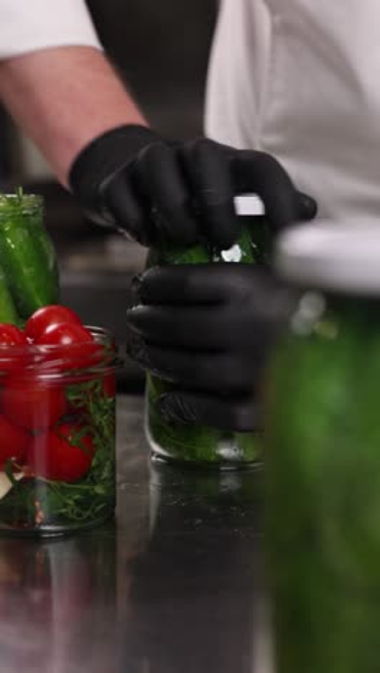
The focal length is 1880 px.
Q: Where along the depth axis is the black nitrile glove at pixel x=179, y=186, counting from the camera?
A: About 1060 mm from the camera.
